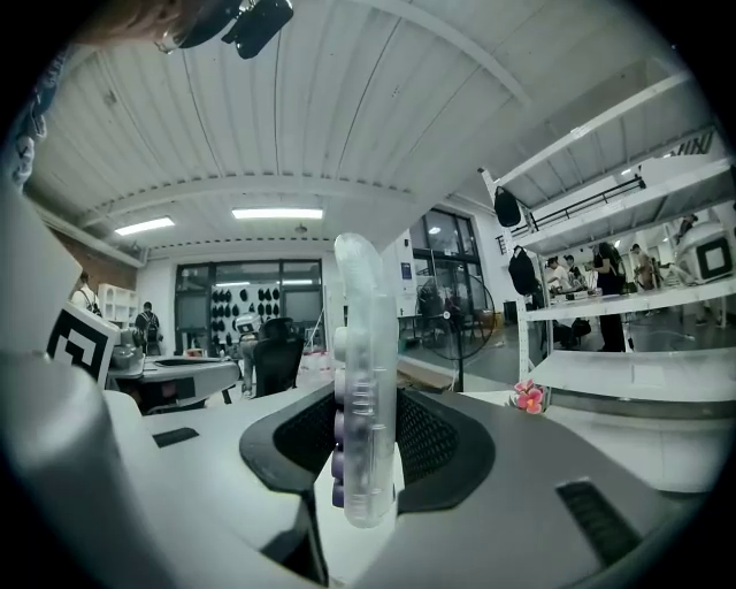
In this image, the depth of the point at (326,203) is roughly 2.43 m.
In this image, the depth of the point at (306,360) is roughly 3.10 m.
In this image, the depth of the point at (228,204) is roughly 1.96 m.
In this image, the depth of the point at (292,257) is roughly 3.64 m.
